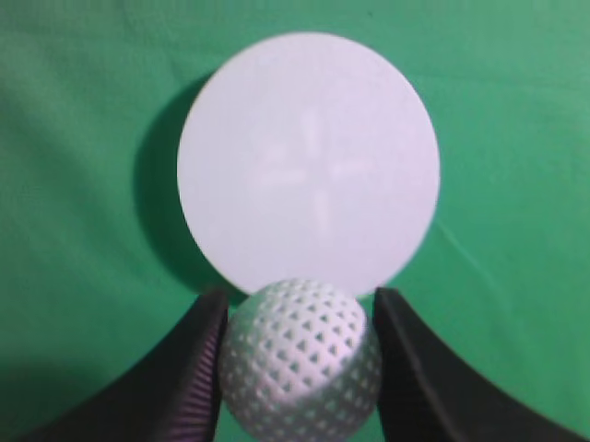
Need depth of the round white plate seen at column 309, row 157 from the camera.
0.202 m
In this picture, how far from the camera is the white dimpled ball seen at column 300, row 360?
0.090 m
From this vantage point, how far off is the surface at column 584, row 88?
0.217 m
ok so the surface at column 170, row 271 and the surface at column 225, row 331, which one is further away from the camera in this shot
the surface at column 170, row 271
